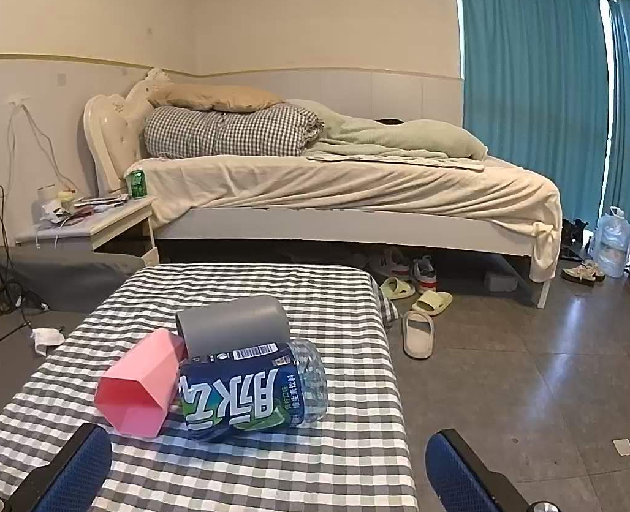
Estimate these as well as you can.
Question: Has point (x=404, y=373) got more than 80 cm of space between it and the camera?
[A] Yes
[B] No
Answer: [A] Yes

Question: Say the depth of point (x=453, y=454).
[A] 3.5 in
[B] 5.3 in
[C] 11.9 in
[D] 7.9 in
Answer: [A] 3.5 in

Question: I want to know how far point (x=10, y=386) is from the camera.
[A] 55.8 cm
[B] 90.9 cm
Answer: [A] 55.8 cm

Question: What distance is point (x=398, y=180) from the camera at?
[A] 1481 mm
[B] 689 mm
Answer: [A] 1481 mm

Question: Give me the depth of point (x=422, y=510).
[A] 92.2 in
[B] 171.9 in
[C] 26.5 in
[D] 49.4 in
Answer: [C] 26.5 in

